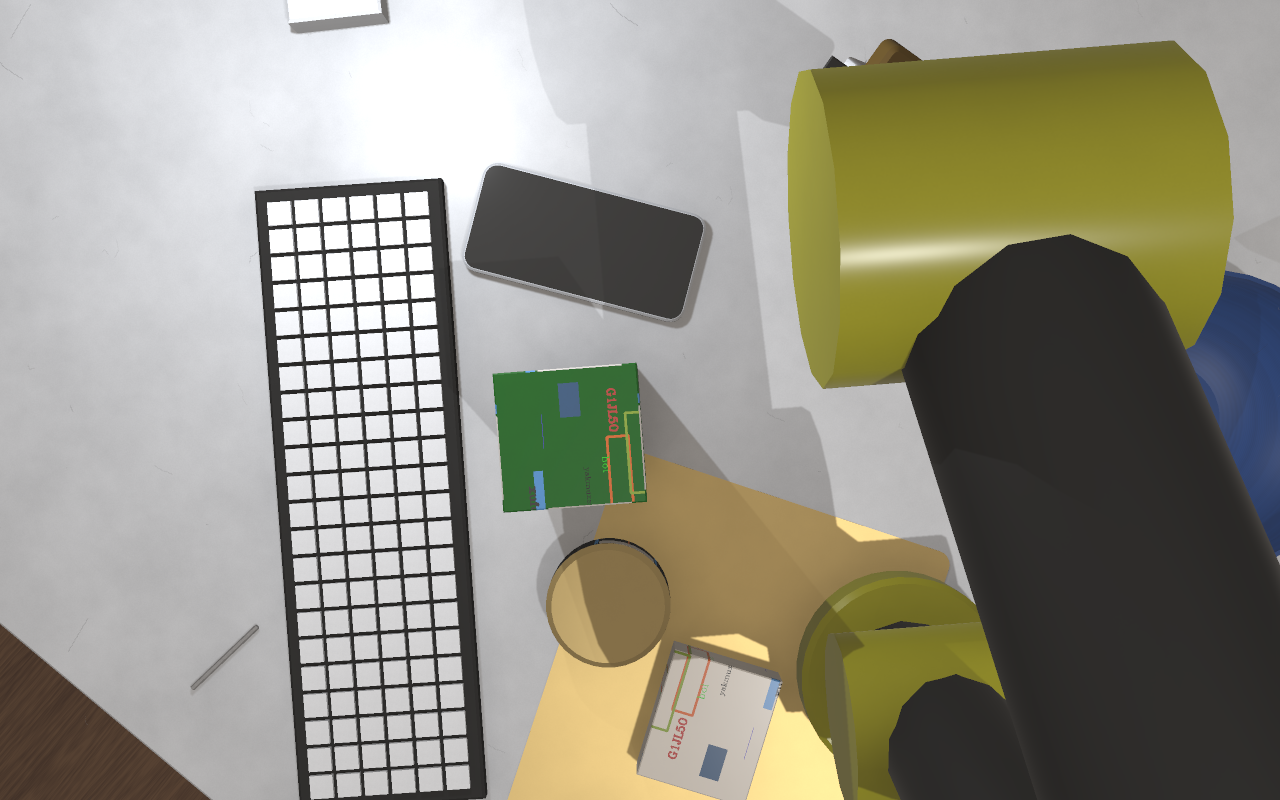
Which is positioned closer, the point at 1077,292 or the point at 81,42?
the point at 1077,292

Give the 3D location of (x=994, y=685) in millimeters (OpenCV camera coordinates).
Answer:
(203, 163, 659)

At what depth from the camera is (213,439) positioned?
81.4 cm

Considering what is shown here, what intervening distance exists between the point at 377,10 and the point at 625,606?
1.440 ft

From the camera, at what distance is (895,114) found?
34.6cm

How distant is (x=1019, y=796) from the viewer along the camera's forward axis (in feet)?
1.754

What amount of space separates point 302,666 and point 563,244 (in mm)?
346

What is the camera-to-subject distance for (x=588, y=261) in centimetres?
80.4

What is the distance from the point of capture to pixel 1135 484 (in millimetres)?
307

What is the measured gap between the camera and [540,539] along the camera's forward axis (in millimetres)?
815

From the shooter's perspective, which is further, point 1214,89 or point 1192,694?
point 1214,89

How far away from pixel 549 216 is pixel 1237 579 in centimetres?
57.8

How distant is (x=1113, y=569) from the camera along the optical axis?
0.300 metres

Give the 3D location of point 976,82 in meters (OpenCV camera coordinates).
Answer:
(0.103, -0.097, 0.353)

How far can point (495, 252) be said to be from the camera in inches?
31.65

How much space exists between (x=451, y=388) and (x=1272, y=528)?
56.2 cm

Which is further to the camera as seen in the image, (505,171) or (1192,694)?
(505,171)
